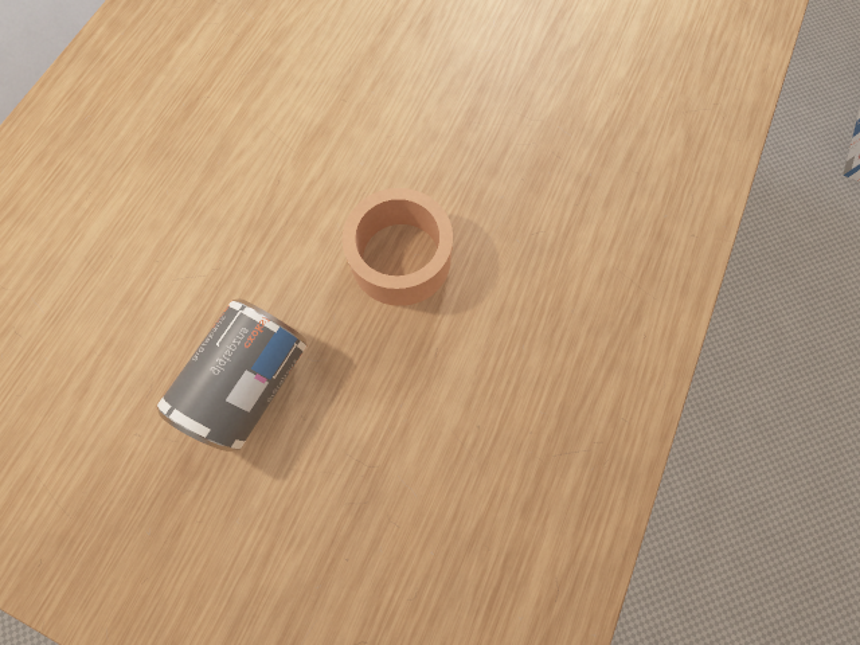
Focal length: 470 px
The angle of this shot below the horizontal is 74°.
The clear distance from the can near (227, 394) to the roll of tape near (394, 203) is 7.1 centimetres.
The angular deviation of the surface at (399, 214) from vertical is 0°.
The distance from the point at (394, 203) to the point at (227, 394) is 22.1 centimetres.
